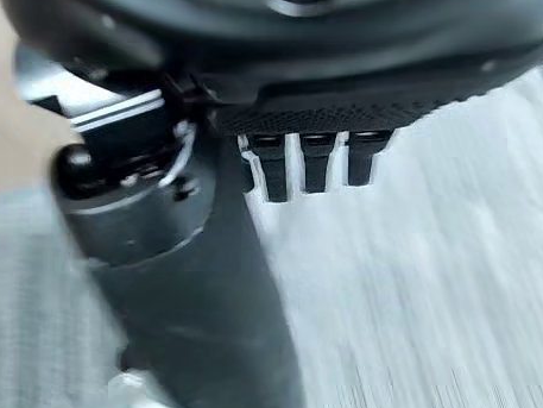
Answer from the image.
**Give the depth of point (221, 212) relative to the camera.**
2.7 in

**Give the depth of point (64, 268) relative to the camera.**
23.8 in

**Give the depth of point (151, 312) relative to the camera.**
2.9 in

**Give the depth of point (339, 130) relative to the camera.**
2.5 in

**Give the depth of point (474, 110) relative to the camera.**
29.6 in

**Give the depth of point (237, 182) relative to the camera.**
2.8 in

